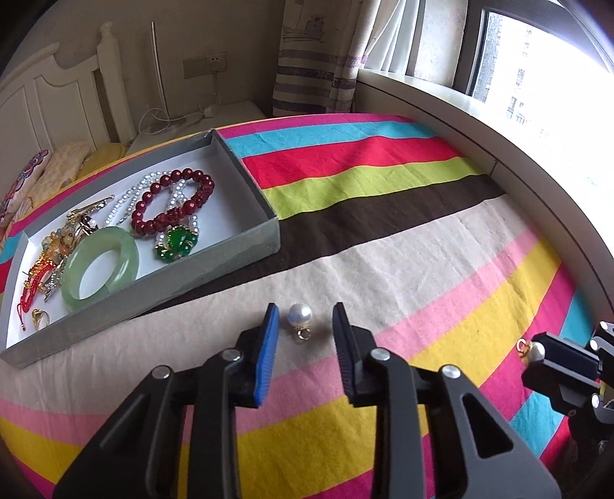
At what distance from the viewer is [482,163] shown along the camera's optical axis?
0.275 m

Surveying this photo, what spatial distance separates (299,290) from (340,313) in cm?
3.9

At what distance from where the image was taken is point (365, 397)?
2.55 inches

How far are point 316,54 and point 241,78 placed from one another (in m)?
0.414

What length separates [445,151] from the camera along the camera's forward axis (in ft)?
0.967

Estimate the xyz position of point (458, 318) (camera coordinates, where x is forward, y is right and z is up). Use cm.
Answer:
(13.1, 10.4, -4.4)

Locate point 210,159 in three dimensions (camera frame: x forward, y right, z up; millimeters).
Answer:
(227, -103, 101)

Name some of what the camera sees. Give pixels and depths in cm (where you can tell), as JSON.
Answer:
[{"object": "green pendant", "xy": [177, 245], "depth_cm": 15.2}, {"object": "window ledge", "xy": [479, 127]}, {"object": "grey jewelry box", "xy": [245, 245], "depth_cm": 13.4}, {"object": "striped bedspread", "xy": [422, 268], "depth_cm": 15.6}, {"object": "dark red bead bracelet", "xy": [172, 202]}, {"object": "white pearl earring", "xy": [300, 317], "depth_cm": 12.1}]

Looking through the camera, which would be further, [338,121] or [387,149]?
[338,121]

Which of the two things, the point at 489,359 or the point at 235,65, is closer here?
the point at 489,359

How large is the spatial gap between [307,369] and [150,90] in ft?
3.564

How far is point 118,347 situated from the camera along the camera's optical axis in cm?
10.7

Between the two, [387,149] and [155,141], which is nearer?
[387,149]

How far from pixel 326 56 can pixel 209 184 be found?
65.4 centimetres

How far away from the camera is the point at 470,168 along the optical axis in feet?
0.877

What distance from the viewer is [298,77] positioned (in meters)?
0.582

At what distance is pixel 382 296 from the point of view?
0.141 m

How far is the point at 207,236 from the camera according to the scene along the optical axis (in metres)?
0.164
